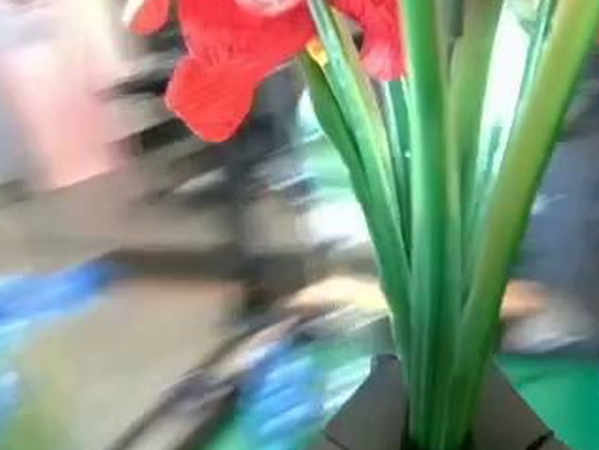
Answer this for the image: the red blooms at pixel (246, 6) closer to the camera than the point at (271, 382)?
yes

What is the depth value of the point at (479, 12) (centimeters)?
Estimated at 7.6 cm.

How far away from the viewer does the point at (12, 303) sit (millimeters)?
The camera is 270 mm from the point at (12, 303).

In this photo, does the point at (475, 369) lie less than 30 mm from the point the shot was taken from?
no

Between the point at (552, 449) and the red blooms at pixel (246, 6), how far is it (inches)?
That's roughly 2.8 in.

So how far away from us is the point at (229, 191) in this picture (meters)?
That's 2.591 m.

